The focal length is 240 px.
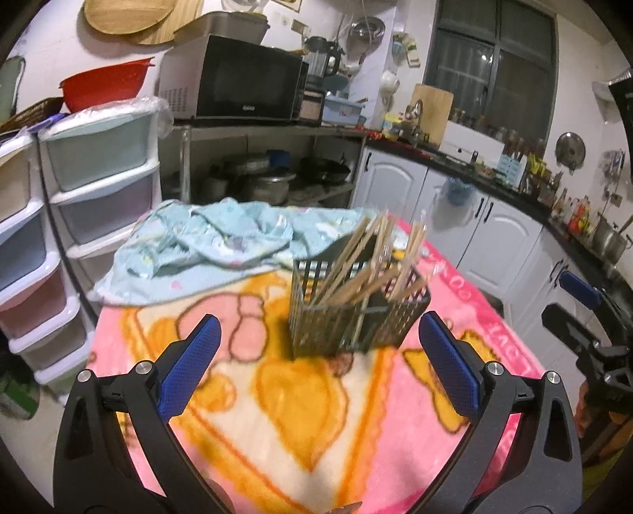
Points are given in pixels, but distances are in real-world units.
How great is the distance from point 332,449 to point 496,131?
6.967 ft

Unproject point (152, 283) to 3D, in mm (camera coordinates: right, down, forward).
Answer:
(-281, 54, 348)

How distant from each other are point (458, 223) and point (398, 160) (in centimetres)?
53.1

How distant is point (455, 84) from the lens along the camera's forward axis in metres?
1.449

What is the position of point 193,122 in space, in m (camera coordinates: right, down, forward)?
(-0.359, -0.376, 0.574)

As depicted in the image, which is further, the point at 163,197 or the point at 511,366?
the point at 163,197

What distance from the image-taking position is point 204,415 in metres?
0.214

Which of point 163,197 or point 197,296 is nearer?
point 197,296

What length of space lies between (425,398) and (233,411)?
25.9 cm

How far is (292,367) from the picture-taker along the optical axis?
0.299 m

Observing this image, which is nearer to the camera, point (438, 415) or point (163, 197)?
point (438, 415)

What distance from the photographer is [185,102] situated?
1.743 ft

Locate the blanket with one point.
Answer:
(277, 415)

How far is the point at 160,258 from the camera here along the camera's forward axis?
1.204 ft

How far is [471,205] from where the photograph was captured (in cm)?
120.2

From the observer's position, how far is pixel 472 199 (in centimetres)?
118.6

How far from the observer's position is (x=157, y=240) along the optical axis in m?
0.423

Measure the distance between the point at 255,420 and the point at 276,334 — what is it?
136mm
